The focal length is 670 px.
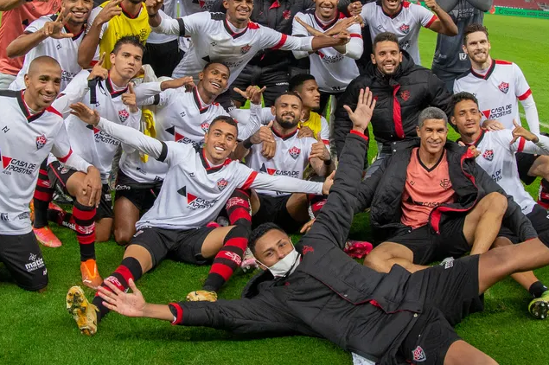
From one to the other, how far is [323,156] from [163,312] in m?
2.77

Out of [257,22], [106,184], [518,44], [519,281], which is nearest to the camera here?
[519,281]

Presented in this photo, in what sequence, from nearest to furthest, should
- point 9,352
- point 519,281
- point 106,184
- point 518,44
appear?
point 9,352 → point 519,281 → point 106,184 → point 518,44

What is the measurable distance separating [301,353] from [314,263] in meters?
0.65

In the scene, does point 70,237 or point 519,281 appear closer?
point 519,281

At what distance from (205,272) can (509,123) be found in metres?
3.57

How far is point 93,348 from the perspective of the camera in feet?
15.8

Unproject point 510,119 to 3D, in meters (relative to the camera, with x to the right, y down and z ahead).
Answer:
(2.50, -0.66, 7.13)

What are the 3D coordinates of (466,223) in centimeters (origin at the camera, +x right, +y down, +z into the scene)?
(165, 35, 581)

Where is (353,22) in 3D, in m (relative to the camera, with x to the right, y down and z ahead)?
(0.87, -1.76, 7.40)

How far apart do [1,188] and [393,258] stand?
129 inches

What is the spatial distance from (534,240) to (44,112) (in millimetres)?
3942

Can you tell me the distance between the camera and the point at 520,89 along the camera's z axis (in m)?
7.21

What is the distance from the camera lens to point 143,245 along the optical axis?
5838mm

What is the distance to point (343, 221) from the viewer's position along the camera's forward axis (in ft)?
17.2

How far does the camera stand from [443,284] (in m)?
4.80

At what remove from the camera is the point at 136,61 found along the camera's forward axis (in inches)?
255

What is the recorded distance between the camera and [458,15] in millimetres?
9215

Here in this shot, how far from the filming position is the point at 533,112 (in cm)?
726

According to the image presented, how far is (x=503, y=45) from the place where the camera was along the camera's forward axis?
21.6 metres

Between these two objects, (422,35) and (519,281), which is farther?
(422,35)

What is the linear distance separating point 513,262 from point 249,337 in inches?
77.2

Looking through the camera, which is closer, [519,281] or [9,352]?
[9,352]
